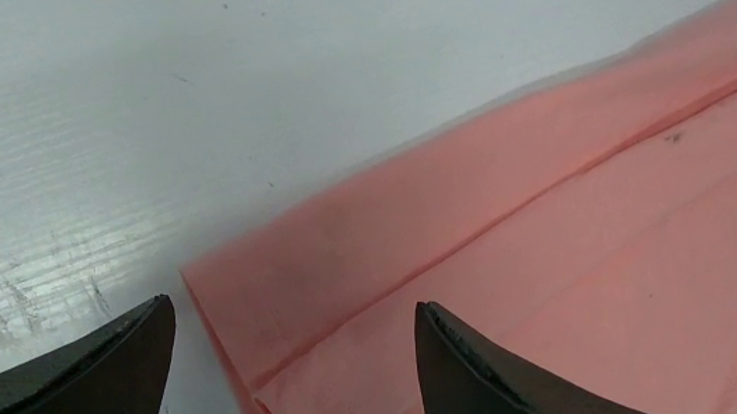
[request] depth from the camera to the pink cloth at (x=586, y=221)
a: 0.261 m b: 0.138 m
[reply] a
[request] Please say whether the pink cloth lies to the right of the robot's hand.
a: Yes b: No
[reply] a
